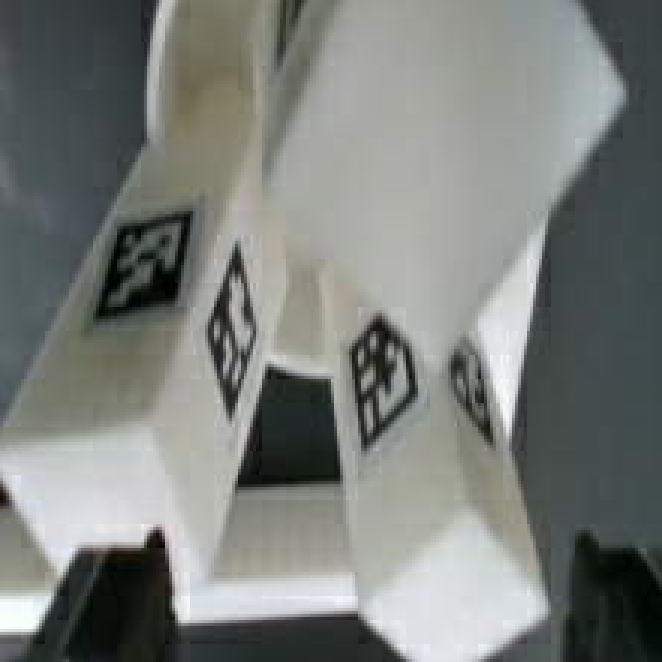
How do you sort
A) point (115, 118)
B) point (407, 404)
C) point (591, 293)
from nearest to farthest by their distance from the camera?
1. point (407, 404)
2. point (115, 118)
3. point (591, 293)

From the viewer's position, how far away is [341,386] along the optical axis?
14.7cm

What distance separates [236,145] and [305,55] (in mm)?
76

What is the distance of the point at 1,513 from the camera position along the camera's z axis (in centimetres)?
25.4

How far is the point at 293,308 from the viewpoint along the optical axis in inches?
7.49

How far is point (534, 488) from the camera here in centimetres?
25.8

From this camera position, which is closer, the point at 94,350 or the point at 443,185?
the point at 443,185

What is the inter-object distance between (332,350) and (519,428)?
0.426ft

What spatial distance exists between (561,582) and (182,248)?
10.66 inches

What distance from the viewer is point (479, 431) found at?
12.9 centimetres

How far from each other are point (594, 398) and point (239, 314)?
0.605 feet

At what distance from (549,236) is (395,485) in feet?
0.350

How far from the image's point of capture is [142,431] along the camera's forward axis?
0.098 metres

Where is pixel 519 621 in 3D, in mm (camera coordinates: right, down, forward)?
(52, 45, 130)

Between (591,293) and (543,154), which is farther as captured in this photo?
(591,293)

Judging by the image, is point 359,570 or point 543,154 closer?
point 543,154

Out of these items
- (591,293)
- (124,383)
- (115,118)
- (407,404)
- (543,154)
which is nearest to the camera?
(543,154)

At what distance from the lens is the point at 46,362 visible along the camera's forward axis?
110 millimetres

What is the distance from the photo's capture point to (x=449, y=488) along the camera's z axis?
115mm

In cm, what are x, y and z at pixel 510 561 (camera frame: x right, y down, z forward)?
(4.5, 3.3, 11.9)

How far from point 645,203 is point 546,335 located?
0.049 m

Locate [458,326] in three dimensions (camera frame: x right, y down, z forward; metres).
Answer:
(0.020, 0.000, 0.076)

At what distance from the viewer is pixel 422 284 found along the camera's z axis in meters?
0.072
